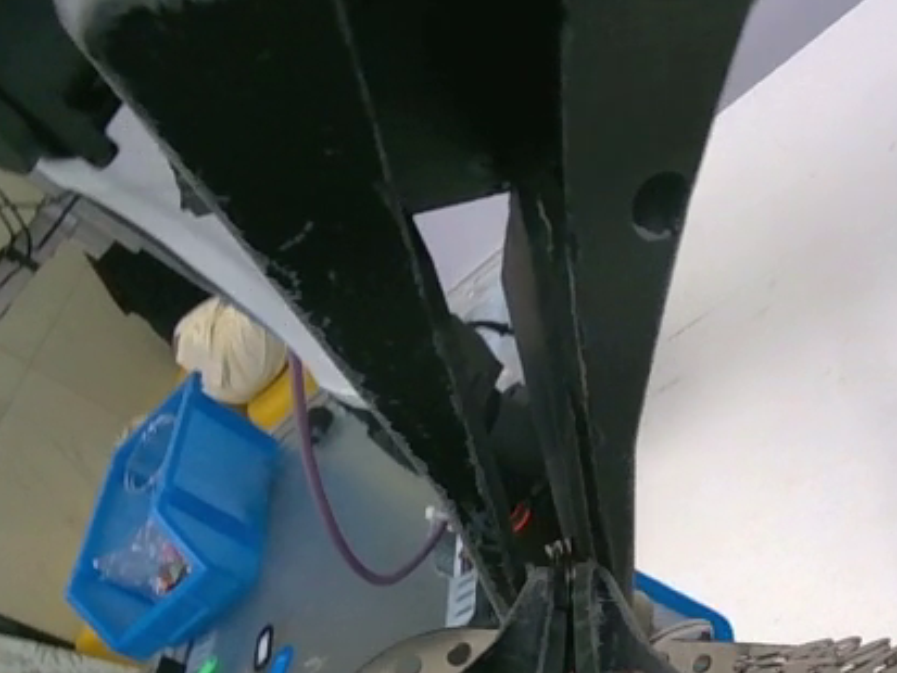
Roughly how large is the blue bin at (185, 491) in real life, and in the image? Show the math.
Real size ≈ 25.4 cm
Edge pixels: (138, 658), (221, 406)
Size in pixels = sqrt((221 - 138)^2 + (658 - 406)^2) = 265 px
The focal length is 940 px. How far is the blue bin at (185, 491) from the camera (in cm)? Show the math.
Distance = focal length * real size / size in pixels = 940 * 25.4 / 265 = 90.1 cm
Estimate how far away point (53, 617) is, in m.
2.557
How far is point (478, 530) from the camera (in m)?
0.143
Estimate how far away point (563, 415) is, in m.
0.138
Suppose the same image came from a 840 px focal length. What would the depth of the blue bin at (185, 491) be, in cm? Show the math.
Distance = focal length * real size / size in pixels = 840 * 25.4 / 265 = 80.5 cm
